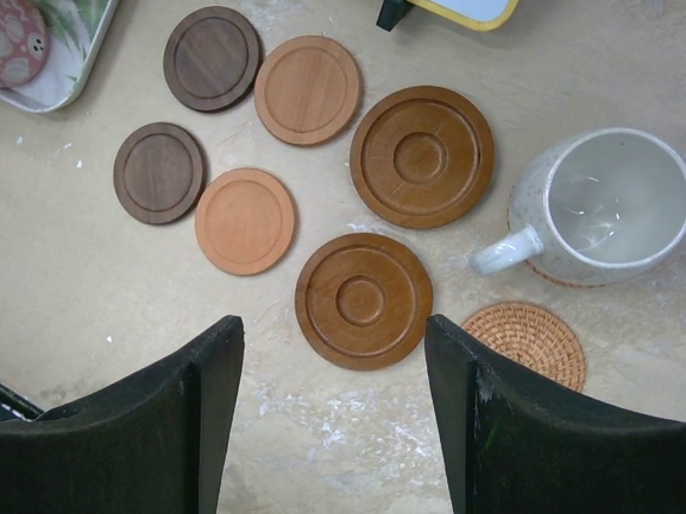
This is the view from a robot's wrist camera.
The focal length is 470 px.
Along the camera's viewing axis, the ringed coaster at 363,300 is 14.6 in out.
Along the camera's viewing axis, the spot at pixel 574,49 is 13.8 in out.
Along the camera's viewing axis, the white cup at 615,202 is 12.8 in out.
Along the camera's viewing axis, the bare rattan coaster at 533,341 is 13.7 in out.
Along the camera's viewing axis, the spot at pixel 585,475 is 2.1 in out.
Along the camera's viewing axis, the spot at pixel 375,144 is 14.6 in out.
